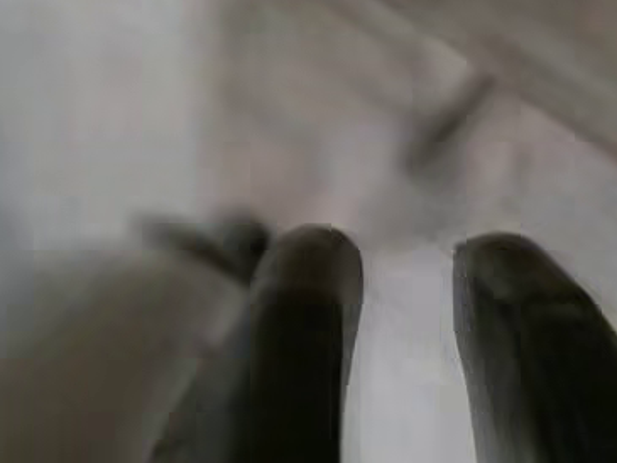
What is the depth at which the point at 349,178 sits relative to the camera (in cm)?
63.7

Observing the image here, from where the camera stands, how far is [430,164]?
0.636 meters

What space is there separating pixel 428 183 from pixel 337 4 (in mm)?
184

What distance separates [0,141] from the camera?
2.077ft

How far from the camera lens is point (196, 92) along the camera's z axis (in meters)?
0.624

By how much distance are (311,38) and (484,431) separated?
1.881 feet

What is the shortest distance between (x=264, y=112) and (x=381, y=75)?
11.2cm

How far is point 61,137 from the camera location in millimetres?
631

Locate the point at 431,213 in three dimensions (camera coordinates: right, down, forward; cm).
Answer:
(11.7, -1.7, 64.3)

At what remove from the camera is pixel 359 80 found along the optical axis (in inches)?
24.48

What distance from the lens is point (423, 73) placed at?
24.43 inches

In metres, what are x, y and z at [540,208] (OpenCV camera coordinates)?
(0.223, -0.022, 0.644)

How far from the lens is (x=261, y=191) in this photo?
0.638 metres

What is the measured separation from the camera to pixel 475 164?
2.089ft

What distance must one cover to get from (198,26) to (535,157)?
33.5 cm

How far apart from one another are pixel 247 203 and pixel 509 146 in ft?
0.831

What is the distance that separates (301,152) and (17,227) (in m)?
0.269

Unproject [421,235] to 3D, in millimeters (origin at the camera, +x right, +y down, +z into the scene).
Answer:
(108, 4, 647)
